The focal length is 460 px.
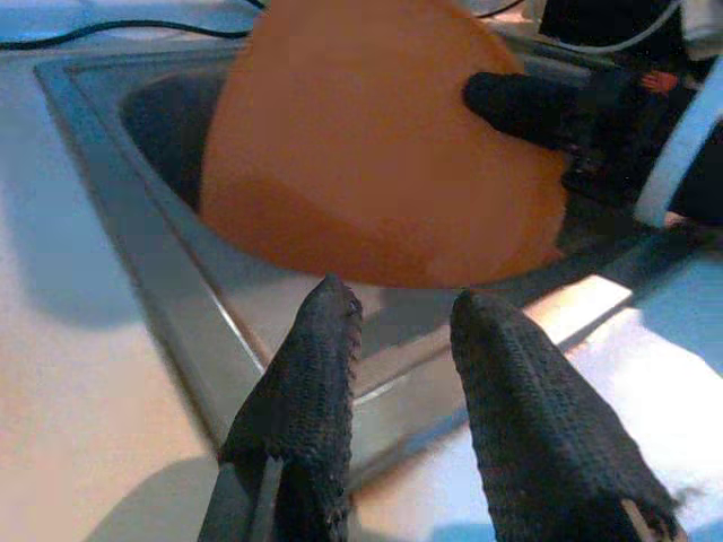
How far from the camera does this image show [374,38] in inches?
9.73

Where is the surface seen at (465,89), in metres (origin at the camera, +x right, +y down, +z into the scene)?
(0.055, -0.101, 0.246)

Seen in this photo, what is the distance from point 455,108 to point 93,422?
21.9 cm

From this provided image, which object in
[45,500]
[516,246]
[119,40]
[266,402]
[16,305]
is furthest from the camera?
[119,40]

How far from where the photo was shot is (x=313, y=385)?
0.066 m

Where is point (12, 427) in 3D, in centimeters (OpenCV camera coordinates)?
(-9.1, 3.9, 11.7)

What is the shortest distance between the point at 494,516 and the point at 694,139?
170mm

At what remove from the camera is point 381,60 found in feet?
0.807

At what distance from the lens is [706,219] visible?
18.9 cm

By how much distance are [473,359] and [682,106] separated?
16.5 cm

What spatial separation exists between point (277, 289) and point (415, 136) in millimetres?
133

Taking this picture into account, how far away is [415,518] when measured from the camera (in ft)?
0.338

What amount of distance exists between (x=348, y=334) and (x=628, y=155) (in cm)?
17.4

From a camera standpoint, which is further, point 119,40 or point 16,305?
point 119,40

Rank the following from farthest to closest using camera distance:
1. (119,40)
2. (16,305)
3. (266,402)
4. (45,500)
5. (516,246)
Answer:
(119,40)
(516,246)
(16,305)
(45,500)
(266,402)

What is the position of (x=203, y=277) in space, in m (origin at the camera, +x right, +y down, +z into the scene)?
(-0.057, 0.001, 0.160)

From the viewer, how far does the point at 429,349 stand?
135mm

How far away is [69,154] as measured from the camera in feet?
0.752

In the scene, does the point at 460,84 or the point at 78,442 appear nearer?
the point at 78,442

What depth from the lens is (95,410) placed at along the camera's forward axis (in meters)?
0.122

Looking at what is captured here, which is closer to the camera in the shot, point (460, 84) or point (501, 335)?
point (501, 335)

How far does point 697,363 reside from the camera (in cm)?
15.3
